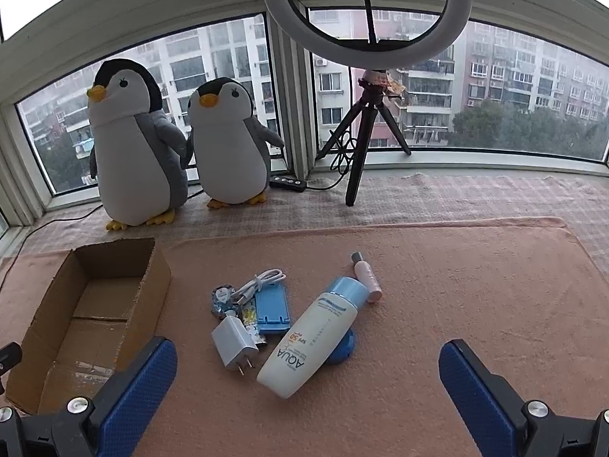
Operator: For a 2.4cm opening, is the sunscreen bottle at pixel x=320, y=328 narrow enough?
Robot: No
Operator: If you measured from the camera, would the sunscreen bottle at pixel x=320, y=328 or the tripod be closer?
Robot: The sunscreen bottle
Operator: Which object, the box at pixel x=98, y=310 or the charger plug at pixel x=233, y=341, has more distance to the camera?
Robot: The box
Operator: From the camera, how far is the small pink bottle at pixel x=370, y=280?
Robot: 35.5cm
